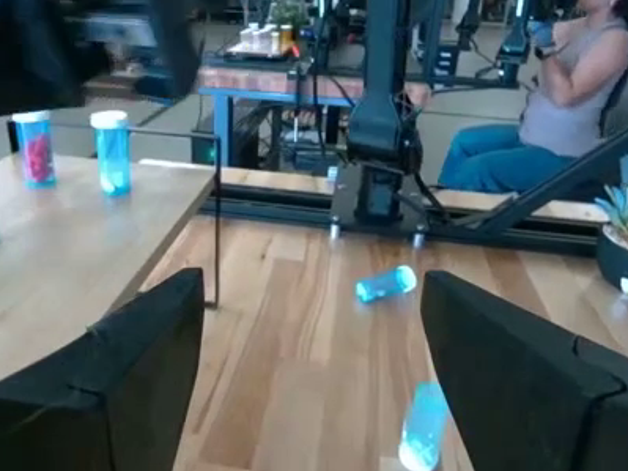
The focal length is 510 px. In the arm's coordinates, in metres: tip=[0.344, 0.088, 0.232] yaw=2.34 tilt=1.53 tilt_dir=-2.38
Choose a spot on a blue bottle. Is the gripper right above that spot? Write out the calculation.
Blue bottle: at (428, 407)
Where the gripper would land: below the image
Error right in the image ≈ 0.094 m
Error up in the image ≈ 0.163 m
Image right, in the arm's axes = (cos(yaw), sin(yaw)) = (cos(2.34), sin(2.34)) = (-0.696, 0.718)
Image up, in the arm's axes = (-sin(yaw), cos(yaw)) = (-0.718, -0.696)
Move = error right × image right + error up × image up = 0.094 × (-0.696, 0.718) + 0.163 × (-0.718, -0.696) = (-0.182, -0.046) m
Goal = tip + move = (0.344, 0.088) + (-0.182, -0.046) = (0.162, 0.042) m
Length of the move = √((-0.182)² + (-0.046)²) = 0.188 m
Lined up (within 0.02 m)? 0.188 ≥ 0.02, so no
